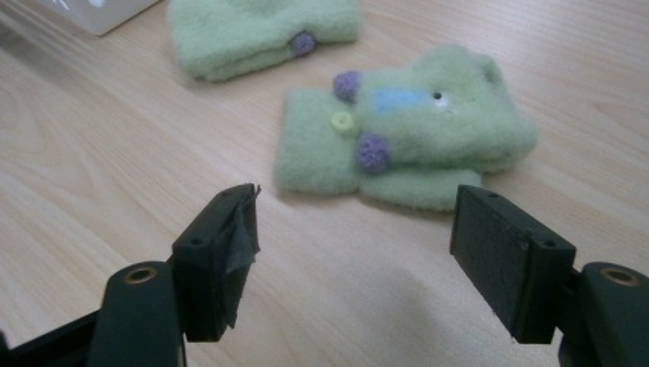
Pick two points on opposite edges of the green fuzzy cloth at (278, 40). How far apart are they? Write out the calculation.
Physical size ≈ 10.4 cm
Edges: (173, 40), (352, 40)
Size in the image = 352 - 173 = 179 px
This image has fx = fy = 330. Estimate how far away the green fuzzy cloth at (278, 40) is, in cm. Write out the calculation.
Depth = focal length × physical size / size in the image = 330 × 10.4 / 179 = 19.2 cm
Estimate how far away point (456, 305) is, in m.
0.12
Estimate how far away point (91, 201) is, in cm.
15.9
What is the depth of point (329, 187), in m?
0.14
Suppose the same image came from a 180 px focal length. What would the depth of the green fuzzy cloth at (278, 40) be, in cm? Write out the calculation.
Depth = focal length × physical size / size in the image = 180 × 10.4 / 179 = 10.5 cm
